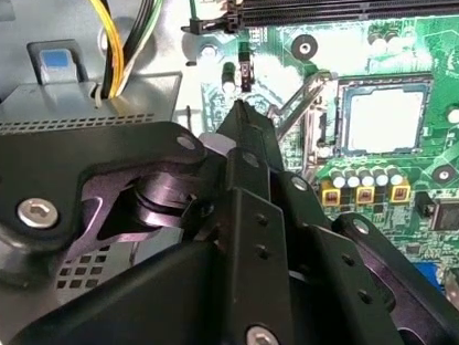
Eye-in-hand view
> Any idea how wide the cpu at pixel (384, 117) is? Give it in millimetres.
38 mm
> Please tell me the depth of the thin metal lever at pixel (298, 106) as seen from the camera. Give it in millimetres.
213 mm
